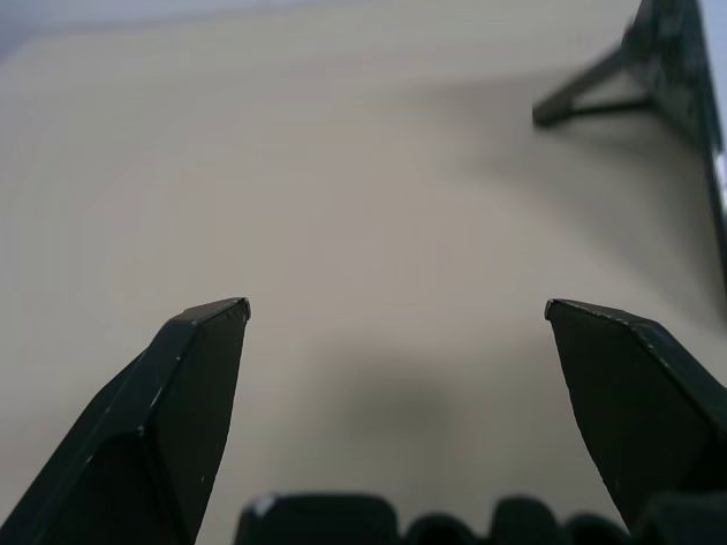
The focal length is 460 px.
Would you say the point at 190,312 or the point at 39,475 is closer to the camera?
the point at 39,475

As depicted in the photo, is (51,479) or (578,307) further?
(578,307)

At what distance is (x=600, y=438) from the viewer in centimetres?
8.1

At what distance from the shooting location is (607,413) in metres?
0.079

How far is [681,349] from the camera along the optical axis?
69 millimetres

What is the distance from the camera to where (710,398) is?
0.062 m

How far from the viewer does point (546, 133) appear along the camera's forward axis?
0.216 metres

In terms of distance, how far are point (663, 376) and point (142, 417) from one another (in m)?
0.073

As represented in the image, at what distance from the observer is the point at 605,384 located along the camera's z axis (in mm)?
79

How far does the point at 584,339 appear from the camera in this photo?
0.087 metres

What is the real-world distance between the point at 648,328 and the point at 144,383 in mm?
77

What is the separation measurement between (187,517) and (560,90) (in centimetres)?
21.3

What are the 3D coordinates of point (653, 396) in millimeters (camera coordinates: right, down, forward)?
(43, 19, 67)

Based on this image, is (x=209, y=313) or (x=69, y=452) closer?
(x=69, y=452)

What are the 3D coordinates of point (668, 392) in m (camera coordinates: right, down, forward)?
(0.044, 0.017, 0.065)

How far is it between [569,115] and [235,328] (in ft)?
0.629

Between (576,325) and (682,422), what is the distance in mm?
29

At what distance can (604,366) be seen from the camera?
80 millimetres

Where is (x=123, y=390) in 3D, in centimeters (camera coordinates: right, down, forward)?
(-3.3, 1.6, 6.2)

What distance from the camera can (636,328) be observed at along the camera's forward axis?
0.239 feet
